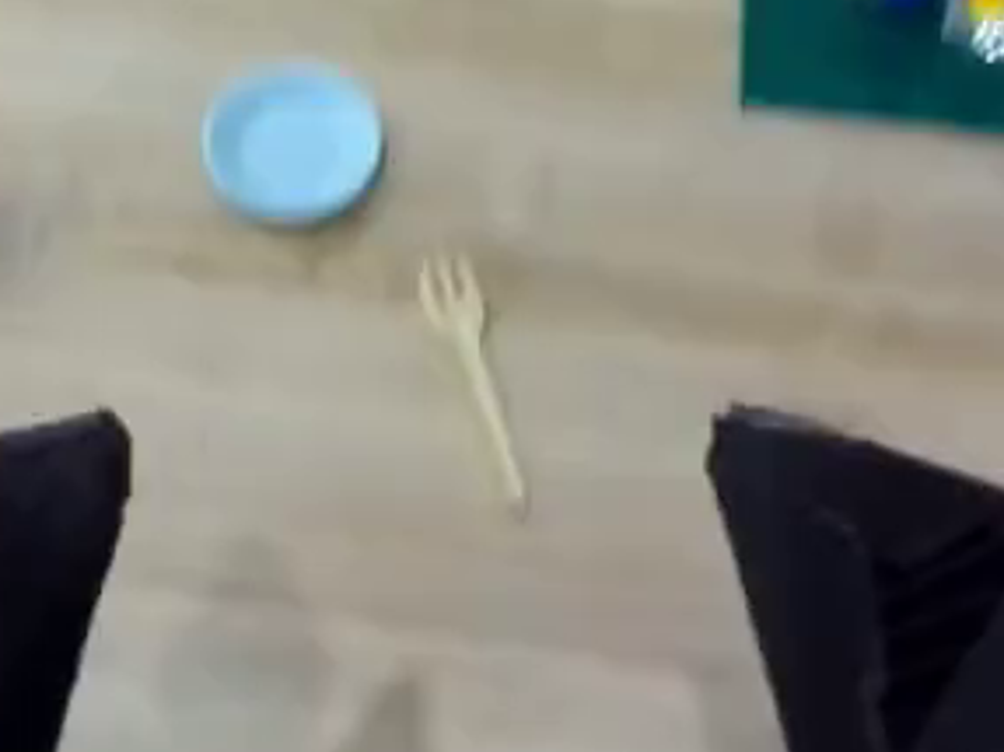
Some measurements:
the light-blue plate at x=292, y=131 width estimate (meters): 0.079
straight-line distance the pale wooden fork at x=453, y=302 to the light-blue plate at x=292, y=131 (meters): 0.111
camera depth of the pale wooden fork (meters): 0.542
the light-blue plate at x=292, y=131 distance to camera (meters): 0.575
